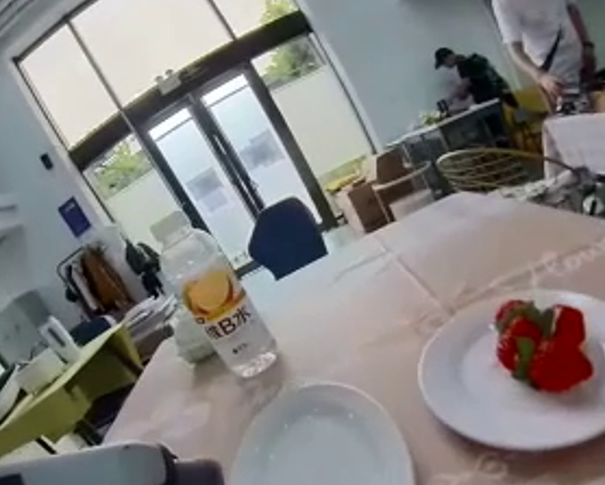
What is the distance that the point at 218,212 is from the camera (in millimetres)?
4296

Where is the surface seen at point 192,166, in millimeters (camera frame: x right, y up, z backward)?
(-1386, 1014, -4190)

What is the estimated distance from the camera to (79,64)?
12.258 ft

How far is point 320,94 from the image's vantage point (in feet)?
13.938

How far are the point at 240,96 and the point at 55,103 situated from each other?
8.039 feet

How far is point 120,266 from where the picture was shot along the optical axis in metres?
3.673

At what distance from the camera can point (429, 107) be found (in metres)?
4.033

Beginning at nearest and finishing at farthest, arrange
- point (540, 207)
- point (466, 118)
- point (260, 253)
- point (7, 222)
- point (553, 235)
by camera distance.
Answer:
point (553, 235), point (540, 207), point (260, 253), point (466, 118), point (7, 222)

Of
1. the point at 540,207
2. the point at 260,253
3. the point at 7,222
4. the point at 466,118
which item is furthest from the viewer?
the point at 7,222

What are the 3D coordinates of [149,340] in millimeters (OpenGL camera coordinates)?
(-1437, -862, -2771)

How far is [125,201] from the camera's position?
161.30 inches

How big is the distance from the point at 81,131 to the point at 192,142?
1497 mm

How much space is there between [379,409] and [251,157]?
4308 mm

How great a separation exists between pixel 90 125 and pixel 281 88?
247.9cm

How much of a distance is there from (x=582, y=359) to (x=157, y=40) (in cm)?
491.7

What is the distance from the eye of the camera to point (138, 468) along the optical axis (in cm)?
10.2

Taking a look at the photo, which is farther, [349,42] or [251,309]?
[349,42]

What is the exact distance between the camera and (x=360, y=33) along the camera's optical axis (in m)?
3.877

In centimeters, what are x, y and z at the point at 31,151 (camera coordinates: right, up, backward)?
(-340.8, 137.7, -358.6)

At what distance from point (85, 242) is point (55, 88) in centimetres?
214.9

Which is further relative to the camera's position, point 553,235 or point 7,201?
point 7,201

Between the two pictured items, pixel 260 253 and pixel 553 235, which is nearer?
pixel 553 235

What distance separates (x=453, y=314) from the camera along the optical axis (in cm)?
28.5
